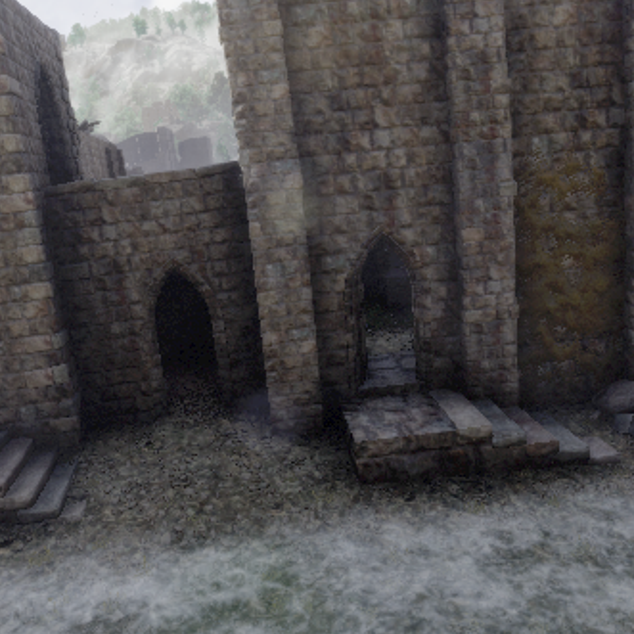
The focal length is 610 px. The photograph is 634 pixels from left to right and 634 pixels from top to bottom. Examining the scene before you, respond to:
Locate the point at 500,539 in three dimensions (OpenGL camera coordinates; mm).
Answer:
(3552, -4321, -12319)

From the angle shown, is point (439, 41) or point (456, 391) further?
point (456, 391)

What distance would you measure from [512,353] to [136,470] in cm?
957

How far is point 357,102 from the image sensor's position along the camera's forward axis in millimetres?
14198

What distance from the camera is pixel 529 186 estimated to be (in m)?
15.1

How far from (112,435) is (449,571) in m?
8.78

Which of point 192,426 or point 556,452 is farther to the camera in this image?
point 192,426

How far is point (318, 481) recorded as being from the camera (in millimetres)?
13897

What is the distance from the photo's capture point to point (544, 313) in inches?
625

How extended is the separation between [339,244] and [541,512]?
7.30 m

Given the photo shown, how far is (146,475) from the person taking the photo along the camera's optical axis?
14.1 m

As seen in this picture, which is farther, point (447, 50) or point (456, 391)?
point (456, 391)

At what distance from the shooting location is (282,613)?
35.4 feet

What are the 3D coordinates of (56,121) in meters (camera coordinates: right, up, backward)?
(-7.31, 5.48, -16.60)

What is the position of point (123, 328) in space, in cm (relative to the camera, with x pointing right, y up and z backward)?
(-499, -29, -1548)

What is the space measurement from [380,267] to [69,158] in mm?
12320

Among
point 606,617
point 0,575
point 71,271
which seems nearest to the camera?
point 606,617

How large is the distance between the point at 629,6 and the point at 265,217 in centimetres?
955

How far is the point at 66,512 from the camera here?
1286cm

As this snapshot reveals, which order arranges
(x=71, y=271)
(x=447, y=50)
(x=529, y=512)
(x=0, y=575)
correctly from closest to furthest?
(x=0, y=575) < (x=529, y=512) < (x=447, y=50) < (x=71, y=271)

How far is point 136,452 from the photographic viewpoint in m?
14.8

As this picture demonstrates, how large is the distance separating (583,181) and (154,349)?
1152 centimetres

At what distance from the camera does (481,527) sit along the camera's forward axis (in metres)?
12.6
